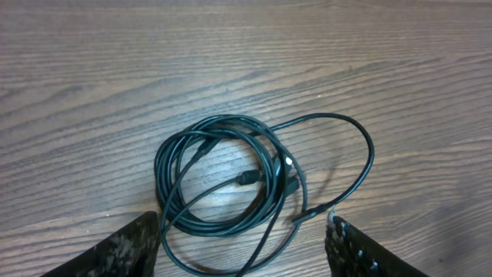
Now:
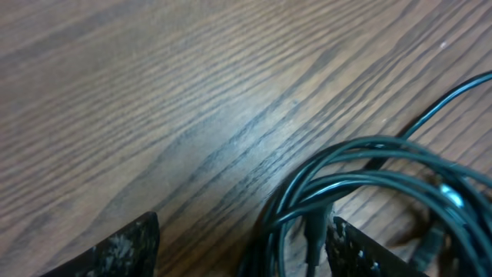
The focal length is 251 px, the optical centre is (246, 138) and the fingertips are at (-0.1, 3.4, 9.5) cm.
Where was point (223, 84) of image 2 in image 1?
[195, 64]
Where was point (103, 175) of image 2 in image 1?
[115, 80]
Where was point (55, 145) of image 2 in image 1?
[97, 55]
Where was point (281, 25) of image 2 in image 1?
[240, 48]
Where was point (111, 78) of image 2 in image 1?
[139, 36]
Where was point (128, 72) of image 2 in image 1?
[149, 37]
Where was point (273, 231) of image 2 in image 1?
[186, 135]
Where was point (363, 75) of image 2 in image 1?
[269, 91]
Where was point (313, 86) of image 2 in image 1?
[240, 85]
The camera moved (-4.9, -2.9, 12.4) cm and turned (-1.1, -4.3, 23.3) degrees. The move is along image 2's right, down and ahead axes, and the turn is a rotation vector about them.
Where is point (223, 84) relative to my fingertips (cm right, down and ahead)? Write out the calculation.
In image 1: (195, 64)
Lens distortion: small
With the camera's turn undone = (195, 64) rotated by (1.1, 4.3, -23.3) degrees = (188, 82)
Parallax in x = 188 - 223 = -35 px
Pixels from centre = 188 - 246 = -58 px
Depth = (focal length * move right - pixels from centre * move ahead) / parallax = (251 * (-4.9) - (-58) * 12.4) / (-35) = (-1229.9 - (-719.2)) / (-35) = -510.7 / (-35) = 14.6 cm
Right of the camera = (x - centre x) * depth / focal length = (223 - 246) * 14.6 / 251 = -1.3 cm
Down from the camera = (y - centre y) * depth / focal length = (84 - 138) * 14.6 / 251 = -3.1 cm
From the fingertips = (right, down, depth) - fingertips = (-1.3, -3.1, 14.6) - (-0.1, 3.4, 9.5) = (-1.2, -6.5, 5.1) cm
Between the fingers? no
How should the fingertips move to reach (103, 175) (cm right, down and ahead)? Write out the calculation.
In image 1: (115, 80)
Lens distortion: small
With the camera's turn undone = (115, 80) rotated by (1.1, 4.3, -23.3) degrees = (125, 128)
Parallax in y = 128 - 175 = -47 px
Pixels from centre = 128 - 138 = -10 px
Depth = (focal length * move down - pixels from centre * move ahead) / parallax = (251 * (-2.9) - (-10) * 12.4) / (-47) = (-727.9 - (-124)) / (-47) = -603.9 / (-47) = 12.8 cm
Right of the camera = (x - centre x) * depth / focal length = (103 - 246) * 12.8 / 251 = -7.3 cm
Down from the camera = (y - centre y) * depth / focal length = (175 - 138) * 12.8 / 251 = 1.9 cm
From the fingertips = (right, down, depth) - fingertips = (-7.3, 1.9, 12.8) - (-0.1, 3.4, 9.5) = (-7.2, -1.5, 3.3) cm
Between the fingers? no
